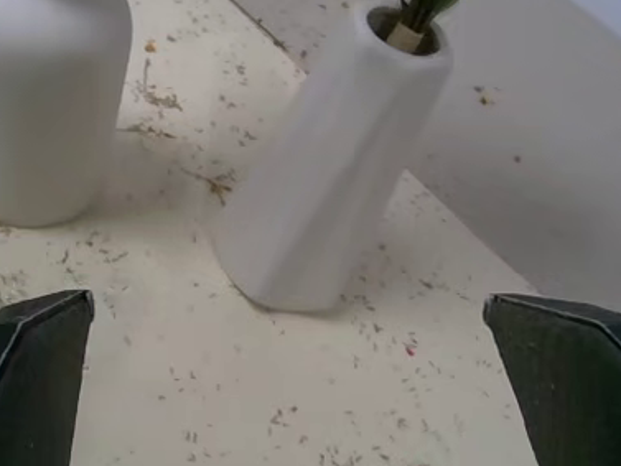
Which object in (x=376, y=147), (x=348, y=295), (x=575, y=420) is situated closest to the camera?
(x=575, y=420)

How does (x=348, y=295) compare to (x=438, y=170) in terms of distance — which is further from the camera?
(x=438, y=170)

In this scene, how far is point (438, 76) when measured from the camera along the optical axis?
0.240m

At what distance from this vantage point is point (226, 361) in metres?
0.292

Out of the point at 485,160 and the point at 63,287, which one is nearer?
the point at 63,287

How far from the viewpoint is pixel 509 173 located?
477 mm

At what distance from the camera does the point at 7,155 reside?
25.7cm

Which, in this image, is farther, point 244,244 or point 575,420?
point 244,244

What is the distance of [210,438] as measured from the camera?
26.5cm

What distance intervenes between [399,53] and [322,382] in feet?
0.502

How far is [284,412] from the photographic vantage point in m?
0.287

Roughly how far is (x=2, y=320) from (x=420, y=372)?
27.7 centimetres

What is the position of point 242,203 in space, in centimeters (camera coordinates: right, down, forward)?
(-3.2, -1.4, 30.0)

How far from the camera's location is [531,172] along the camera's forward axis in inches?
19.25

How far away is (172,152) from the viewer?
0.359 metres

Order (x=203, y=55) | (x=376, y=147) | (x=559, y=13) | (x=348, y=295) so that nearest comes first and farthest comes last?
(x=376, y=147), (x=348, y=295), (x=203, y=55), (x=559, y=13)

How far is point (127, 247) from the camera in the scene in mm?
308

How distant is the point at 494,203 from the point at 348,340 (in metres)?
0.174

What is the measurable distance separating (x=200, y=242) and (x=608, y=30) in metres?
0.561

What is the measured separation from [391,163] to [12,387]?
20.6 cm

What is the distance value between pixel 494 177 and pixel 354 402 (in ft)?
0.742

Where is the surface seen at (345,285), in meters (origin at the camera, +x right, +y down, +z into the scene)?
(0.016, 0.025, 0.315)

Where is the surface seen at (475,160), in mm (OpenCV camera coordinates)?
(114, -51, 471)
